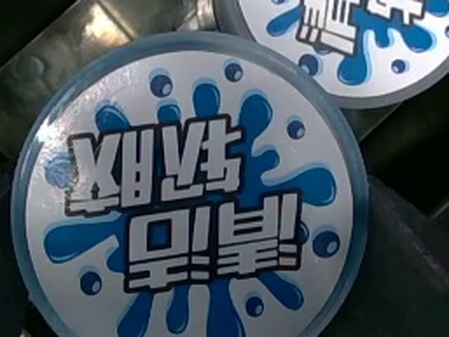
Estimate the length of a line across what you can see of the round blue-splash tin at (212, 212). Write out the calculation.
Real span ~ 6.1 cm
Endpoints: (13, 212), (366, 212)
Apparent span = 366 - 13 = 353 px
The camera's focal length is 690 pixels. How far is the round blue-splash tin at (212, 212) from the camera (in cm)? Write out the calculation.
Depth = focal length * real span / apparent span = 690 * 6.1 / 353 = 11.9 cm
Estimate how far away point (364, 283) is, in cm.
12.3
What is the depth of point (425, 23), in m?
0.16
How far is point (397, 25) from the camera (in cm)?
15.6
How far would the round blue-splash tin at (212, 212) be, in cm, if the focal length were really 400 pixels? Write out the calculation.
Depth = focal length * real span / apparent span = 400 * 6.1 / 353 = 6.9 cm
